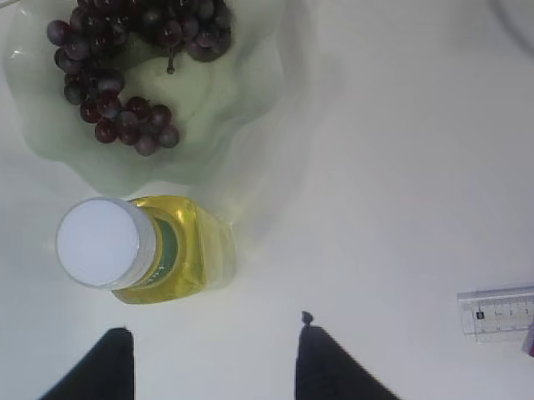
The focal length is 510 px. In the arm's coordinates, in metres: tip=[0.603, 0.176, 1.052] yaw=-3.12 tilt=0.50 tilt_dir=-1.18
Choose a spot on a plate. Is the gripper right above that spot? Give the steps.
Plate: pixel (235, 113)
Going straight down, the gripper lands at: (279, 306)
Error right in the picture ≈ -0.033 m
Error up in the picture ≈ 0.151 m
Picture right, in the arm's axes = (cos(yaw), sin(yaw)) = (cos(-3.12), sin(-3.12)) = (-1.000, -0.022)
Picture up, in the arm's axes = (-sin(yaw), cos(yaw)) = (0.022, -1.000)
Move = error right × picture right + error up × picture up = -0.033 × (-1.000, -0.022) + 0.151 × (0.022, -1.000) = (0.036, -0.150) m
Goal = tip + move = (0.603, 0.176) + (0.036, -0.150) = (0.639, 0.026) m
Length of the move = √(0.036² + (-0.150)²) = 0.154 m
Lined up (within 0.02 m)? 0.154 ≥ 0.02, so no
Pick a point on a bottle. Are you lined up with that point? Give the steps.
Bottle: pixel (104, 242)
Going straight down, the gripper lands at: (279, 306)
Error right in the picture ≈ -0.063 m
Error up in the picture ≈ 0.035 m
Picture right, in the arm's axes = (cos(yaw), sin(yaw)) = (cos(-3.12), sin(-3.12)) = (-1.000, -0.022)
Picture up, in the arm's axes = (-sin(yaw), cos(yaw)) = (0.022, -1.000)
Move = error right × picture right + error up × picture up = -0.063 × (-1.000, -0.022) + 0.035 × (0.022, -1.000) = (0.064, -0.034) m
Goal = tip + move = (0.603, 0.176) + (0.064, -0.034) = (0.667, 0.142) m
Length of the move = √(0.064² + (-0.034)²) = 0.072 m
Lined up (within 0.02 m)? 0.072 ≥ 0.02, so no
